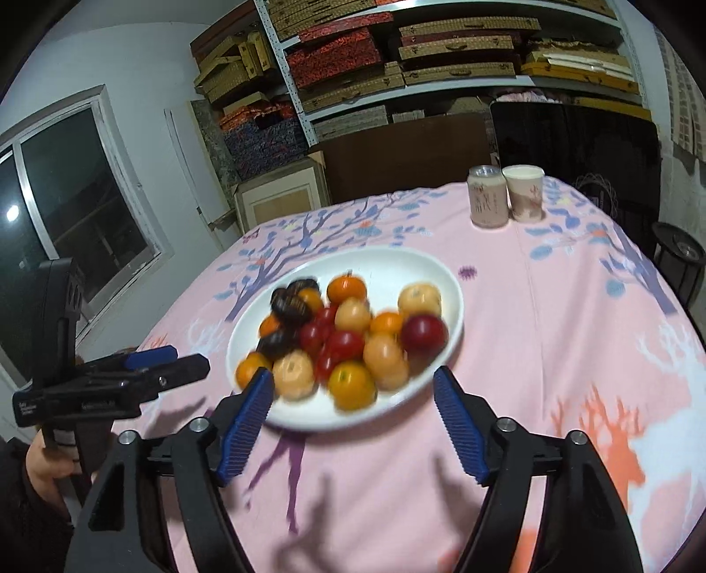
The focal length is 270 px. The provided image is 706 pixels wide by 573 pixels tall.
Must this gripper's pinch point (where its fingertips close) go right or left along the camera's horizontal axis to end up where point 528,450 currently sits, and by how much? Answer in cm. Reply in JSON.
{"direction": "right", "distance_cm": 4.9}

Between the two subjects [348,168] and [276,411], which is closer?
[276,411]

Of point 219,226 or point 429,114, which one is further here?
point 219,226

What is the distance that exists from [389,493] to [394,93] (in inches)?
54.73

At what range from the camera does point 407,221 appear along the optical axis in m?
0.471

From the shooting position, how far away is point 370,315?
0.857 feet

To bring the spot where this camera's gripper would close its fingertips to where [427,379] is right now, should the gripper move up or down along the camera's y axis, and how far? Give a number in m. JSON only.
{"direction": "down", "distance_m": 0.020}

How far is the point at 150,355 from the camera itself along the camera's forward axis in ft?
0.669

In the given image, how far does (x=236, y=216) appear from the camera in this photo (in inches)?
64.02

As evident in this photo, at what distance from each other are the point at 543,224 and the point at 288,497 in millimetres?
481

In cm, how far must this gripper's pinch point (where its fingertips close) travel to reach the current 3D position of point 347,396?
7.4

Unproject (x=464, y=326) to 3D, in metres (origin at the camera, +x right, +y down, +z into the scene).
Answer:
(0.109, 0.026, 0.255)

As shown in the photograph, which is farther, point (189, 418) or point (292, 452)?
point (189, 418)

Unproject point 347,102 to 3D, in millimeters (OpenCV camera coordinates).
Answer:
(-37, -971, 1070)

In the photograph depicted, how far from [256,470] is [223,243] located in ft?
5.318

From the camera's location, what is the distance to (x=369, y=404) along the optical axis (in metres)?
0.200

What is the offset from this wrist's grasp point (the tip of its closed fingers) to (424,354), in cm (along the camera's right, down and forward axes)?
(5.1, 0.4, 6.7)

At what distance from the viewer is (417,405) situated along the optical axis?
0.674ft

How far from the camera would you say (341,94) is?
1.040 m

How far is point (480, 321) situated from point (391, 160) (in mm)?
1169

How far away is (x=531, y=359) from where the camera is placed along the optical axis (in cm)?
19.5

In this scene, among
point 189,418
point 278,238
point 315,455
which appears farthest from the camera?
point 278,238

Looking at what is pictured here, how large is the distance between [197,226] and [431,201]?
138.7cm

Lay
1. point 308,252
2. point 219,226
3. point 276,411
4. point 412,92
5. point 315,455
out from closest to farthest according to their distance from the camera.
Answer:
1. point 315,455
2. point 276,411
3. point 308,252
4. point 412,92
5. point 219,226

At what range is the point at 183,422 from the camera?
0.253 meters

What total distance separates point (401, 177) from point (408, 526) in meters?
1.338

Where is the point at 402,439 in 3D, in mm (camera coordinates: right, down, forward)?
(36, 106, 187)
